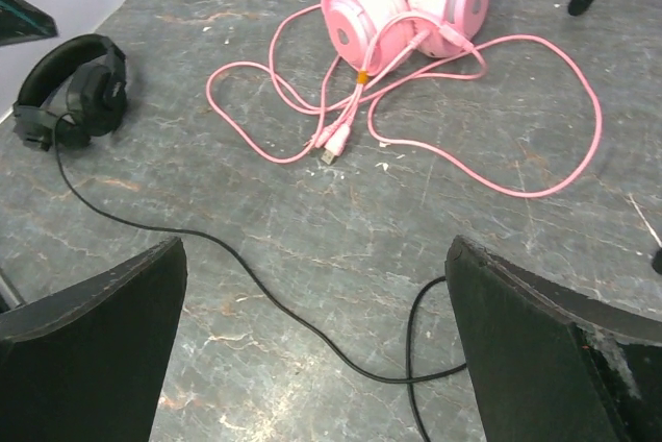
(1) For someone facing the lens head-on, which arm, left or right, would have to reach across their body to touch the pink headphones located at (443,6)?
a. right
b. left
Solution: a
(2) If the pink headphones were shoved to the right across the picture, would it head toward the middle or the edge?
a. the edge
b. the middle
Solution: a
